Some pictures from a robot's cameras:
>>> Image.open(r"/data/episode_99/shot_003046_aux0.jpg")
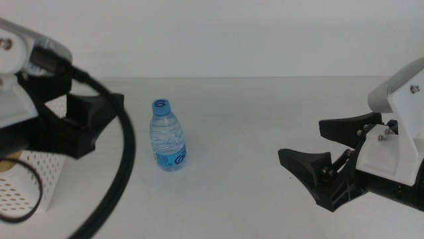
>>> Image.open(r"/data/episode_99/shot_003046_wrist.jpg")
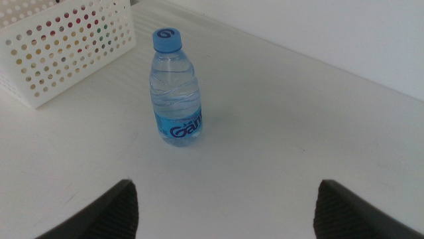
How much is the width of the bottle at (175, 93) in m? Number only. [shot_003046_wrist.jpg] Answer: 0.060
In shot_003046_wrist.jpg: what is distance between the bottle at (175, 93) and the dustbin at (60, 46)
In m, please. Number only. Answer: 0.238
